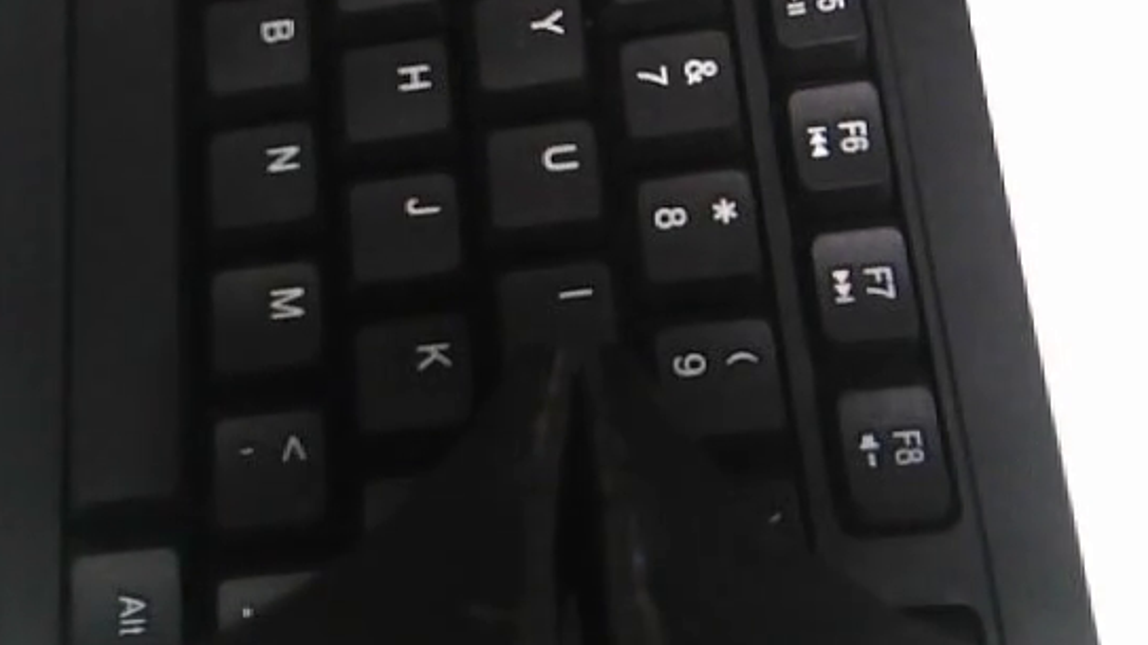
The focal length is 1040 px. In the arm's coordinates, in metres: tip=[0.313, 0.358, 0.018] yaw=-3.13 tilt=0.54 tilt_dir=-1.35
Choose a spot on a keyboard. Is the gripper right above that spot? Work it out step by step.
Keyboard: pixel (411, 49)
Where the gripper would land: (582, 471)
Error right in the picture ≈ -0.024 m
Error up in the picture ≈ 0.055 m
Picture right, in the arm's axes = (cos(yaw), sin(yaw)) = (cos(-3.13), sin(-3.13)) = (-1.000, -0.012)
Picture up, in the arm's axes = (-sin(yaw), cos(yaw)) = (0.012, -1.000)
Move = error right × picture right + error up × picture up = -0.024 × (-1.000, -0.012) + 0.055 × (0.012, -1.000) = (0.025, -0.055) m
Goal = tip + move = (0.313, 0.358) + (0.025, -0.055) = (0.338, 0.303) m
Distance to move = √(0.025² + (-0.055)²) = 0.060 m
Lined up (within 0.02 m)? 0.060 ≥ 0.02, so no
